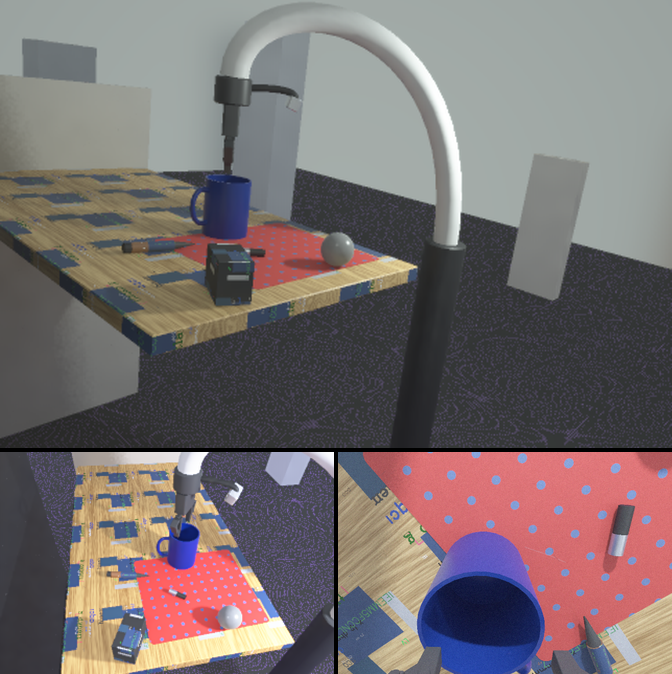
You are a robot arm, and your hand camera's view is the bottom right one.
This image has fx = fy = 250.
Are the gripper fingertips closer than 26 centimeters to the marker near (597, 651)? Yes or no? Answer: yes
